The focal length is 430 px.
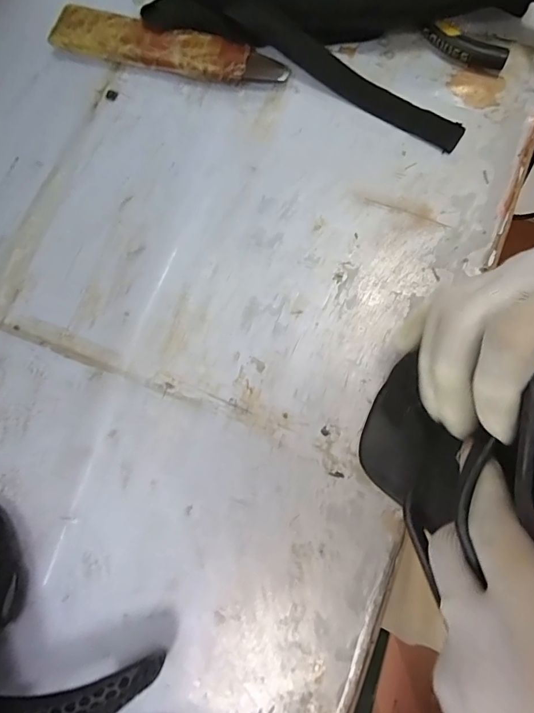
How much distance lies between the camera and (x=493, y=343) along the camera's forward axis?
0.16 m

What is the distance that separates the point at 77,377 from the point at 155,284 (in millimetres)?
84

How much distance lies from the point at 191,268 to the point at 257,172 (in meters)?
0.09

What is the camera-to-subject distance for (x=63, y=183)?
1.123 feet

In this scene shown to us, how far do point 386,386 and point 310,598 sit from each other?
0.14m

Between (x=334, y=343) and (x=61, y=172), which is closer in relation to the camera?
(x=334, y=343)

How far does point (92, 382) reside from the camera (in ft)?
1.06

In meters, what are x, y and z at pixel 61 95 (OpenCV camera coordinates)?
(-0.163, -0.213, 0.355)

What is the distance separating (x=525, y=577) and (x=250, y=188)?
0.29m

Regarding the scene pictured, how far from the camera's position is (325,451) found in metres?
0.30

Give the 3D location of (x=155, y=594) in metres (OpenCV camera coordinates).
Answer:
(-0.068, 0.149, 0.301)

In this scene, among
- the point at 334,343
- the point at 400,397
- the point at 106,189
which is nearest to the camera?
the point at 400,397

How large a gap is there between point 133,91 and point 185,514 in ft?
1.06

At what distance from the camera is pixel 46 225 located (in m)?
0.34

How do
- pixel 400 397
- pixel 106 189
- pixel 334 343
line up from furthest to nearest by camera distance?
1. pixel 106 189
2. pixel 334 343
3. pixel 400 397

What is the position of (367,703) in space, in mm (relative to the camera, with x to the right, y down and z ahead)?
(236, 772, 1026)

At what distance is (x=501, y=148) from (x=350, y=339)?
0.19 metres

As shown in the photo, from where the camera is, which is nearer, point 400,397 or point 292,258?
point 400,397

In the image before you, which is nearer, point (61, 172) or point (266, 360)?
point (266, 360)

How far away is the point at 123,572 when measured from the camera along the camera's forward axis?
304mm

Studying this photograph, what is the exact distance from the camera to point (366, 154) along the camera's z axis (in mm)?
316

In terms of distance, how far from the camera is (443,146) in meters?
0.31

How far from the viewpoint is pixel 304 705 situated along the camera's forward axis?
28.0cm
